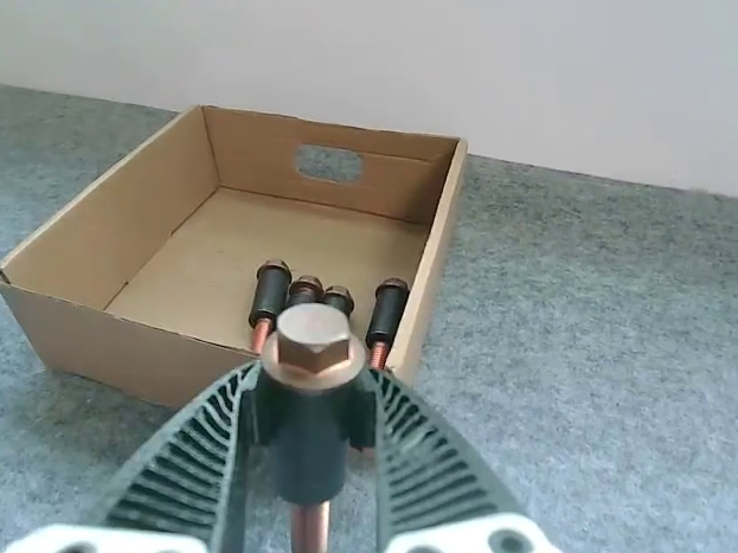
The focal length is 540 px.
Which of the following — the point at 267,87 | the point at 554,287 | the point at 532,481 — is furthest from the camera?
the point at 267,87

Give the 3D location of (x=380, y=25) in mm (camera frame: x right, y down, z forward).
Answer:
(9, -183, 392)

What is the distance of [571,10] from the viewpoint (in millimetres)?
346

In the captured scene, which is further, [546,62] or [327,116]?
[327,116]

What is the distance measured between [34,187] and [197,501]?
43.1 centimetres

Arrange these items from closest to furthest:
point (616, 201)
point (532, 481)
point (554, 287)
point (532, 481) → point (554, 287) → point (616, 201)

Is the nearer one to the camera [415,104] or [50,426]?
[50,426]

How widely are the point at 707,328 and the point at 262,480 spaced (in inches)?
9.60

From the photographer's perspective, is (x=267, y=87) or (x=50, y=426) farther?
(x=267, y=87)

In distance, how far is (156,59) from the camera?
47.2 centimetres

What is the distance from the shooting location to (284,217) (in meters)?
0.383

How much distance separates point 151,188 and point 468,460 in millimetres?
299

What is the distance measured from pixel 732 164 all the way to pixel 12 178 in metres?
0.546

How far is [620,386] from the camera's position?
269 mm

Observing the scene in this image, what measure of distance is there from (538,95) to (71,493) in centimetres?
37.1

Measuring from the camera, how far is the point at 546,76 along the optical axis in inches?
14.87

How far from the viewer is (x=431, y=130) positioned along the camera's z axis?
0.435 metres

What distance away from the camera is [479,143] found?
1.414 ft

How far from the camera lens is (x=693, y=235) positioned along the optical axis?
1.176 ft

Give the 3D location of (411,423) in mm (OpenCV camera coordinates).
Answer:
(8, 29, 106)

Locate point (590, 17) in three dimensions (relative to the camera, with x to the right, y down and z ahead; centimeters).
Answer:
(14.1, -16.5, 34.5)

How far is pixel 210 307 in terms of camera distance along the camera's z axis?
317 millimetres

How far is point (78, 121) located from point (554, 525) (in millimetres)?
525
